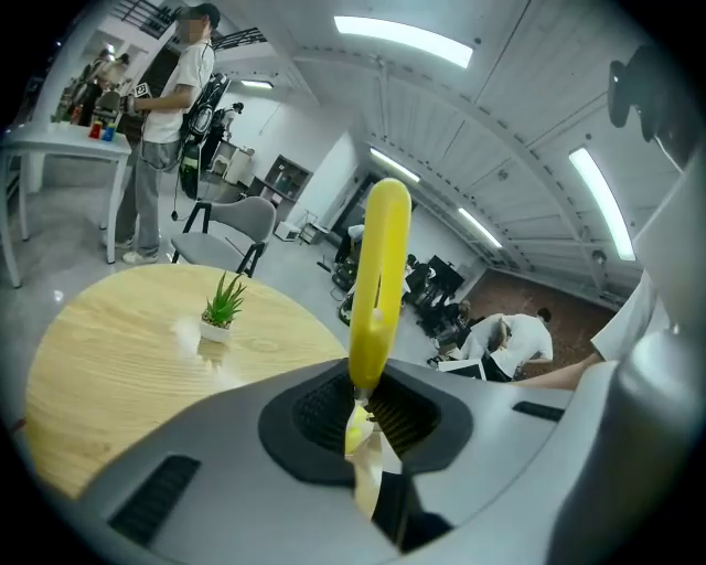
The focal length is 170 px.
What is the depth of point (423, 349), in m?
2.744
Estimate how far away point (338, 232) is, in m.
5.080
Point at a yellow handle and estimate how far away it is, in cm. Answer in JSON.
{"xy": [383, 254], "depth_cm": 7.8}
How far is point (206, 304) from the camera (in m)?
0.262
